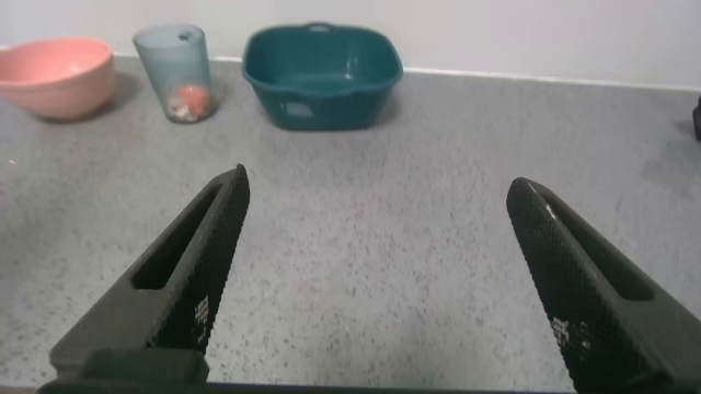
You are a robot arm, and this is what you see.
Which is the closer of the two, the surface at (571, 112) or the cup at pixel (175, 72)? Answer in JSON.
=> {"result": "cup at pixel (175, 72)"}
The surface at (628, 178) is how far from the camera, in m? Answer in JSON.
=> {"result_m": 0.455}
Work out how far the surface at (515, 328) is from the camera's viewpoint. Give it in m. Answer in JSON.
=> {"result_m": 0.302}
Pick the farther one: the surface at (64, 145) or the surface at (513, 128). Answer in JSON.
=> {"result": "surface at (513, 128)"}
